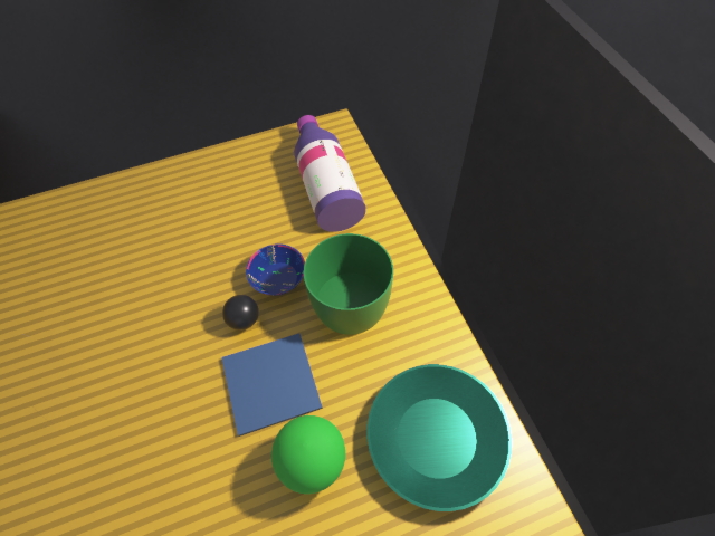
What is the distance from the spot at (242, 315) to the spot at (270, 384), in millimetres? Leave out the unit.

85

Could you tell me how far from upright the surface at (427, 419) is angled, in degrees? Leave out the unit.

90

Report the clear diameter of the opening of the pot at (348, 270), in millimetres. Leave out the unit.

97

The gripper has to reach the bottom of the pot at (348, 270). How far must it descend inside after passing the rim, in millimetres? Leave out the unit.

75

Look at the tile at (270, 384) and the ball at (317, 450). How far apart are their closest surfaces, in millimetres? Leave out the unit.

22

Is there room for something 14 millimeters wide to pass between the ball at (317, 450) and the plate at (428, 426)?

Yes

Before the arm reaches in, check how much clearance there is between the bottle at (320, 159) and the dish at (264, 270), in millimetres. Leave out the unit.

46

